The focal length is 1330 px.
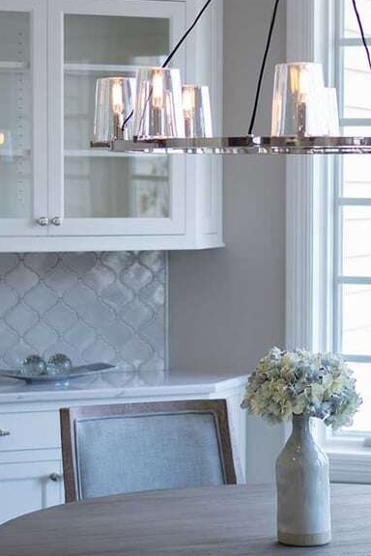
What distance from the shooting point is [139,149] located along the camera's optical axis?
2.71 m

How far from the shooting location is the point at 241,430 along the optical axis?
4504 millimetres

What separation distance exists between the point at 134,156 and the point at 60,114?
0.28 meters

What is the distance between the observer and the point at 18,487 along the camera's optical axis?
4.10 metres

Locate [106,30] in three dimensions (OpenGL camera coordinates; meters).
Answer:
(-0.25, 0.80, -4.30)

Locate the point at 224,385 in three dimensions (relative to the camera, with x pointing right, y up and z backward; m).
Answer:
(0.13, -0.35, -4.32)

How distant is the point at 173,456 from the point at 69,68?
4.66ft

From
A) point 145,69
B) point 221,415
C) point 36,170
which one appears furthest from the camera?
point 36,170

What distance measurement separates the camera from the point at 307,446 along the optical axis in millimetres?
2636

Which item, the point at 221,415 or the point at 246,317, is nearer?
the point at 221,415

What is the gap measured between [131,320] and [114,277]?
0.17 m

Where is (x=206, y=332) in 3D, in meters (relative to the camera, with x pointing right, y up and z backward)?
(0.07, -0.19, -4.65)

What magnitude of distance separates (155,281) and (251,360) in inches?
17.6

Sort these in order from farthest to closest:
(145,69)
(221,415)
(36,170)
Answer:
(36,170) > (221,415) > (145,69)

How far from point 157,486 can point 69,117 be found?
4.49ft

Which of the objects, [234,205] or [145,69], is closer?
[145,69]

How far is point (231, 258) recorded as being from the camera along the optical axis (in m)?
4.61

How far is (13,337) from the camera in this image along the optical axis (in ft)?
15.0

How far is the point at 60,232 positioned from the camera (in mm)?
4245

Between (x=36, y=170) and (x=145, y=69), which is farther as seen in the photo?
(x=36, y=170)

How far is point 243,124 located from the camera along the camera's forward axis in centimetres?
457

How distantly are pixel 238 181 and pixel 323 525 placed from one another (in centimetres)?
213

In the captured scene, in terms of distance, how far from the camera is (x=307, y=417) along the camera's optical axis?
8.55ft
